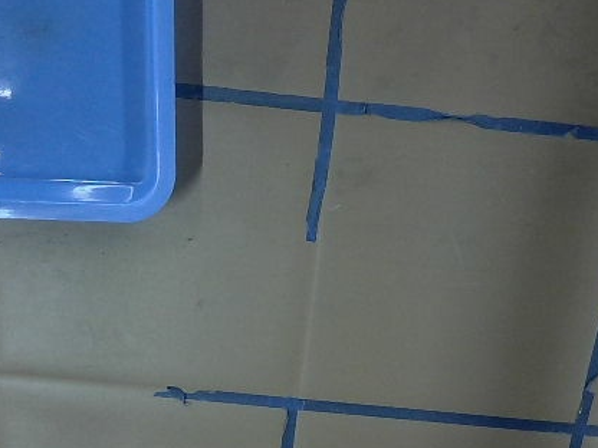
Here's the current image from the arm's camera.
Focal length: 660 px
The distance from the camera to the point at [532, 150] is 49.1cm.
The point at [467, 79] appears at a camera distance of 48.0cm.
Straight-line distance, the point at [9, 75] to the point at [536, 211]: 39.8cm.
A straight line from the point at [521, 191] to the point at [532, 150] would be 3.2cm long.
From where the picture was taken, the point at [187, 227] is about 50.4cm away.
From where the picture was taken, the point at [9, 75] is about 47.8cm away.
